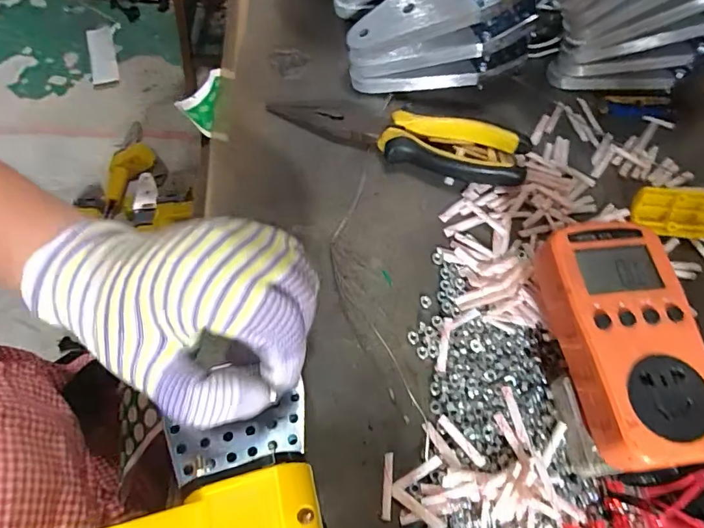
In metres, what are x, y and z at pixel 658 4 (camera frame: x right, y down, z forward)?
(0.209, -0.177, 0.287)

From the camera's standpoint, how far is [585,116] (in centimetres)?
35.1

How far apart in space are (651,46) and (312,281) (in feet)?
1.023

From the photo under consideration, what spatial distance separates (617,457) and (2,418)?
281 millimetres

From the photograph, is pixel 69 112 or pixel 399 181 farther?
pixel 69 112

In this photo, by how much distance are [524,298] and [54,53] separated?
5.082 ft

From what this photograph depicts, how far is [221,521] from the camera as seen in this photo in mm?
197

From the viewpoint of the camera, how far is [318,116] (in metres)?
0.335

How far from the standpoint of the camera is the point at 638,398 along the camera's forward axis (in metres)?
0.201

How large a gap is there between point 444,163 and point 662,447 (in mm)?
210

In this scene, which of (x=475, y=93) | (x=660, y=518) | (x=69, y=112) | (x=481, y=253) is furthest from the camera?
(x=69, y=112)

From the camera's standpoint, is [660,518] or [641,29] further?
[641,29]

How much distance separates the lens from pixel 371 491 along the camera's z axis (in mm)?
248

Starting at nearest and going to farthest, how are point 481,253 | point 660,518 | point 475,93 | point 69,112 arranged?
point 660,518, point 481,253, point 475,93, point 69,112

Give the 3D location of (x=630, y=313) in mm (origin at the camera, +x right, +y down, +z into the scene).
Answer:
(145, 26, 220)

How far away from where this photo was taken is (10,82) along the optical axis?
1302 millimetres

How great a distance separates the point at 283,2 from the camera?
0.417m

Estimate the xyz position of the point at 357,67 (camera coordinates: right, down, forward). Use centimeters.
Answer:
(0.5, -15.0, 34.3)

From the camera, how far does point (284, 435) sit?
0.772ft

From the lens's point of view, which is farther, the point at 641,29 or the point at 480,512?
the point at 641,29

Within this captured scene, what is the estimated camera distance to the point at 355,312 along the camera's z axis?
0.948 ft

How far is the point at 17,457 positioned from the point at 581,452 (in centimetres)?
27.0

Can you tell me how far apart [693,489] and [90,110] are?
60.46 inches
